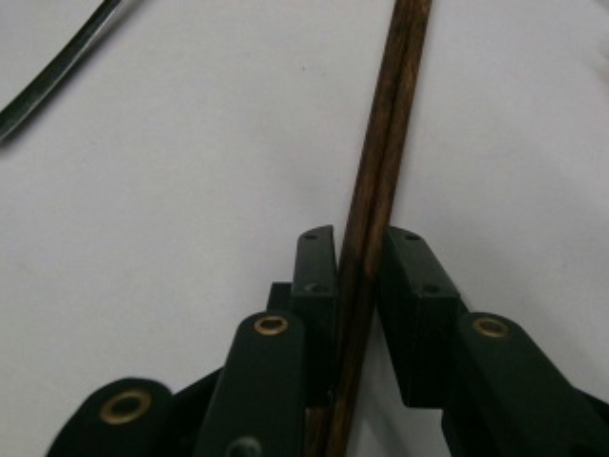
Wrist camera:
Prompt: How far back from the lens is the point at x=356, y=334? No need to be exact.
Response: 9 cm, roughly.

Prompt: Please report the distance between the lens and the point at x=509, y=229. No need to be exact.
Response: Close to 11 cm.

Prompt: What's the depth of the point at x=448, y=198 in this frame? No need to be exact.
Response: 12 cm, roughly.

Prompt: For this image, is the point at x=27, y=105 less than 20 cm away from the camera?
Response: Yes

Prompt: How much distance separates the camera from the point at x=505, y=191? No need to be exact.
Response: Estimated at 12 cm.

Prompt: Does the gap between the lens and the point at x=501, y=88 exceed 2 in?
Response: Yes

